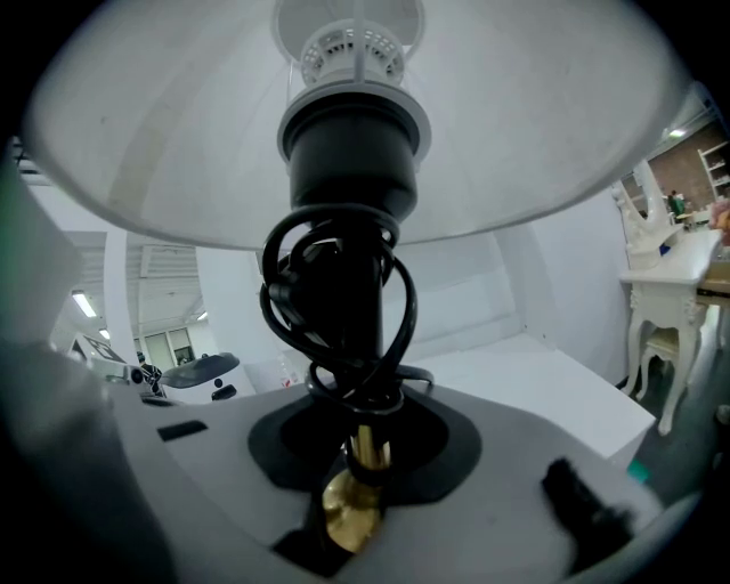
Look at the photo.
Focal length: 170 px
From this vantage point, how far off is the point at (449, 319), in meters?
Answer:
Approx. 0.689 meters.
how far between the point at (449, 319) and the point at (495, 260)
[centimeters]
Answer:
Approx. 31.7 centimeters.
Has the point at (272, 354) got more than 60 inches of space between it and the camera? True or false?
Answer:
False.
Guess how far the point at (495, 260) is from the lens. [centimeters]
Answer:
Approx. 61.6 centimeters.
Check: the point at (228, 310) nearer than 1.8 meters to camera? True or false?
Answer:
True.
